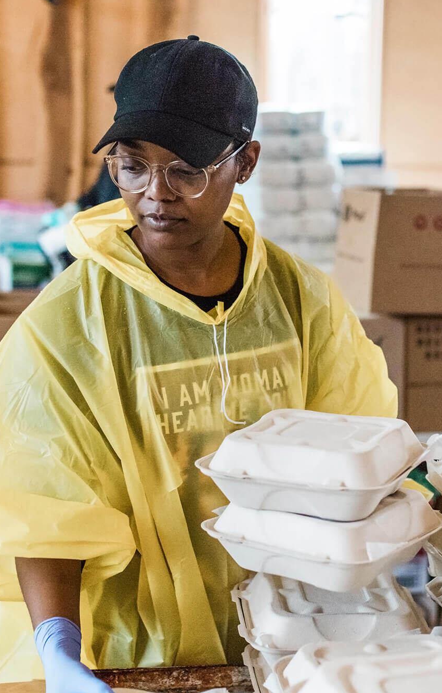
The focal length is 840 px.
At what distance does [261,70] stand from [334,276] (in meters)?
1.32

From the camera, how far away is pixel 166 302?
129cm

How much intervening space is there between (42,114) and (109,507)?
115 inches

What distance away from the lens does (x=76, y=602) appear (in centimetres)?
118

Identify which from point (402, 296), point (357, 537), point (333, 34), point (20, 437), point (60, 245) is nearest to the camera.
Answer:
point (357, 537)

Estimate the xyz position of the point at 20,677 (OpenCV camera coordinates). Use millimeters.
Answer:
(-312, 513, 1290)

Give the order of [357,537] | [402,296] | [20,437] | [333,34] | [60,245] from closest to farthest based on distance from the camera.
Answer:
[357,537], [20,437], [402,296], [60,245], [333,34]

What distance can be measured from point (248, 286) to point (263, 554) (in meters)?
0.49

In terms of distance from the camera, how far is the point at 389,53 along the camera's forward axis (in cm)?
399

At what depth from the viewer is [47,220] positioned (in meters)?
3.66

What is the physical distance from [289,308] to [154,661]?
627 millimetres

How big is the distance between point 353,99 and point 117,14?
119 centimetres

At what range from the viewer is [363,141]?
4137 mm

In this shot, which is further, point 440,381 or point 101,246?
point 440,381

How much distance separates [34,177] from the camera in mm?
3816

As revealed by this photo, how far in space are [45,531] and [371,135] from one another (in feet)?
11.0

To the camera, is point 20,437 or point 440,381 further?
point 440,381

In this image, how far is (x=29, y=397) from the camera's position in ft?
3.96

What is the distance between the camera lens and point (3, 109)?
3773 millimetres

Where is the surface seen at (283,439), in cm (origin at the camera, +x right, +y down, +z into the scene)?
(8, 12, 106)

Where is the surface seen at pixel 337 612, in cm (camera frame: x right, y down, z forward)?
(16, 35, 112)

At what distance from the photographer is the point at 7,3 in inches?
146
